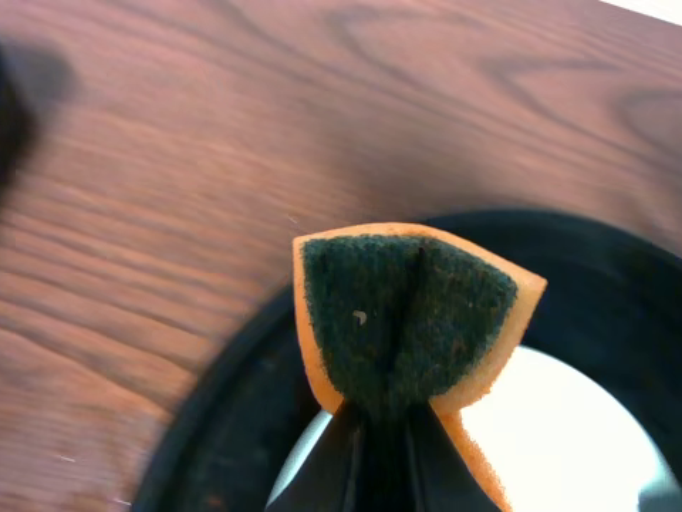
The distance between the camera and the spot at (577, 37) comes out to 31.5cm.
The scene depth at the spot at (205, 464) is 19.6cm.
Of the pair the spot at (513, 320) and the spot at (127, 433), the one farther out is the spot at (127, 433).
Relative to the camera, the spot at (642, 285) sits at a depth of 24.1cm.
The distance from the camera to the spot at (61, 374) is 21.1cm.
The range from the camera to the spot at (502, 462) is 20.3cm.
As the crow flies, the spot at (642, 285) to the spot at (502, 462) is 12.8cm.
